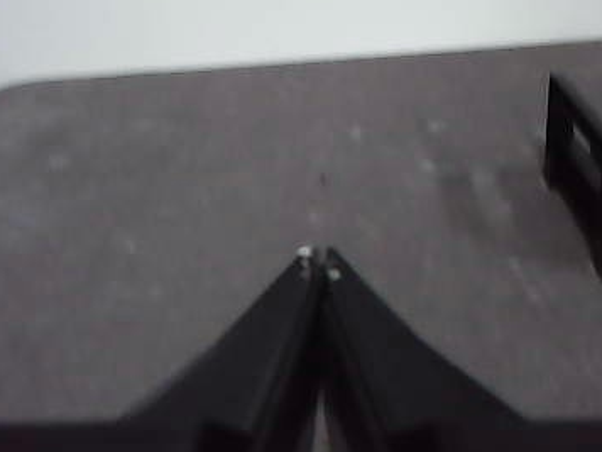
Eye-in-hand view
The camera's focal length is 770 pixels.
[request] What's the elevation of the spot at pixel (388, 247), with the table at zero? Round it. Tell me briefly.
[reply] Measured up from the table, the spot at pixel (388, 247) is at 0 cm.
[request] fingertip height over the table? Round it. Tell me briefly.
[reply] The fingertips are 18 cm off the table.
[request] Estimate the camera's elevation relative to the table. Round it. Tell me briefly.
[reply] The camera is 26 cm above the table.
